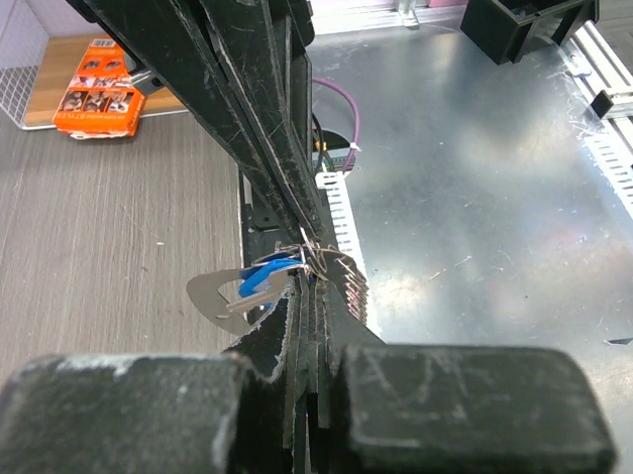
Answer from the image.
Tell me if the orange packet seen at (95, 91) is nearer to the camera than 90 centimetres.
yep
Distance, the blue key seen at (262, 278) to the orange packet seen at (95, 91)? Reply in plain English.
Going straight from the blue key seen at (262, 278) to the orange packet seen at (95, 91) covers 52.7 centimetres.
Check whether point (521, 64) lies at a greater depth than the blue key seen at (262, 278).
yep
